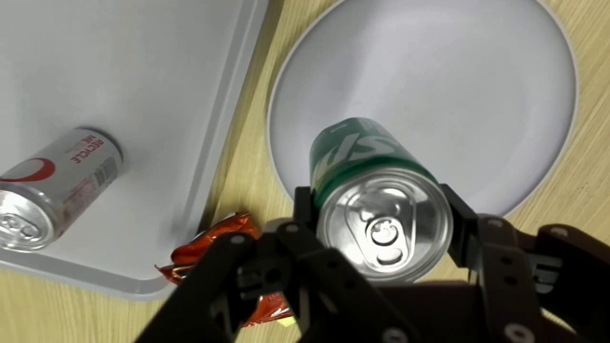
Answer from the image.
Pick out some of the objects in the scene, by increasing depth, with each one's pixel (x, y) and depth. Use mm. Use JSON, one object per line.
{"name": "white soda can", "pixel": [43, 195], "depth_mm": 239}
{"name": "gray tray", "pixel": [165, 79], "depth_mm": 295}
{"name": "light gray plate", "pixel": [483, 94], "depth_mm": 300}
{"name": "red snack bag", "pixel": [272, 307], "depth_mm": 381}

